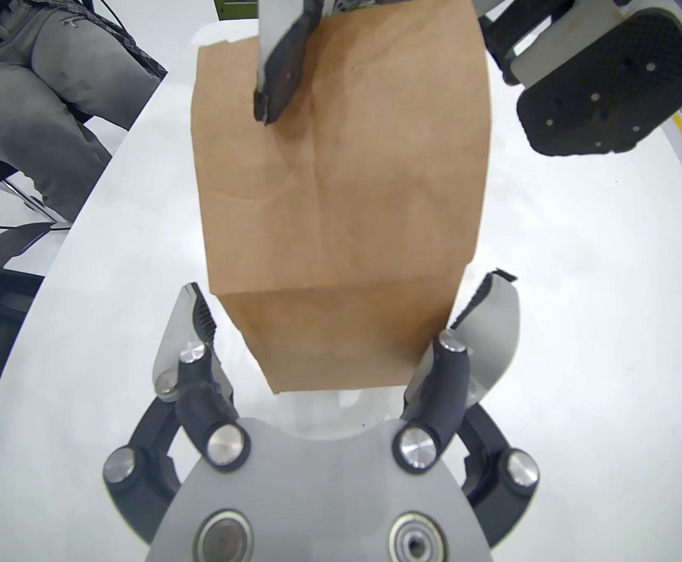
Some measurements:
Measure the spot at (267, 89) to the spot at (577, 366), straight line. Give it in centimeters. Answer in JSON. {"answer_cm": 23.5}
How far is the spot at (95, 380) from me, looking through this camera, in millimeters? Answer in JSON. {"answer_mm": 179}
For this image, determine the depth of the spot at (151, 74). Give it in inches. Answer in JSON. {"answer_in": 20.6}
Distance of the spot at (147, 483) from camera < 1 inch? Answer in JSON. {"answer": false}
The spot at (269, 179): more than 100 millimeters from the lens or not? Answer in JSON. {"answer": false}
